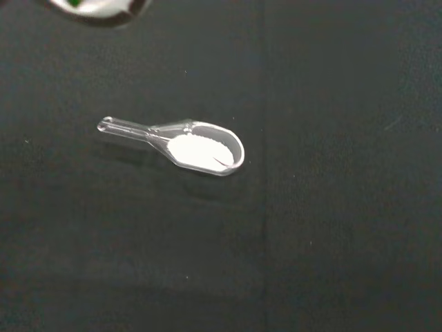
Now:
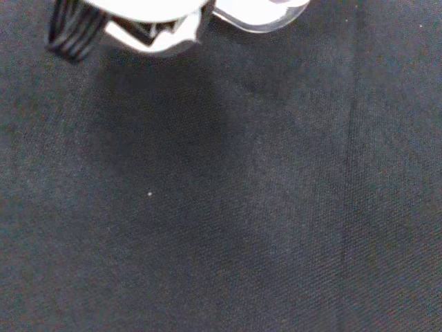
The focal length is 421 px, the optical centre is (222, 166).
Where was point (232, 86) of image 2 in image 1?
[214, 220]
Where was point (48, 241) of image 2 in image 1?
[153, 301]
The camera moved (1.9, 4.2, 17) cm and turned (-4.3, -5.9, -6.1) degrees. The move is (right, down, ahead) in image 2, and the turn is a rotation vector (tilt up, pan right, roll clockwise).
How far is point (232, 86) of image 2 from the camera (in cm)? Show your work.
In image 1: (214, 220)
Lens distortion: small
With the camera's turn undone = (214, 220) rotated by (4.3, 5.9, 6.1) degrees = (253, 189)
Disparity in y = 189 - 86 = 103 px
Pixels from centre = 189 - 166 = 23 px
Depth = (focal length × move down - pixels from centre × move ahead) / disparity = (421 × 4.2 - 23 × 17) / 103 = (1768.2 - 391) / 103 = 1377.2 / 103 = 13.4 cm
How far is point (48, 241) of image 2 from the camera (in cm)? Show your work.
In image 1: (153, 301)
Lens distortion: small
With the camera's turn undone = (153, 301) rotated by (4.3, 5.9, 6.1) degrees = (186, 260)
Disparity in x = 186 - 48 = 138 px
Pixels from centre = 186 - 222 = -36 px
Depth = (focal length × move right - pixels from centre × move ahead) / disparity = (421 × 1.9 - (-36) × 17) / 138 = (799.9 - (-612)) / 138 = 1411.9 / 138 = 10.2 cm
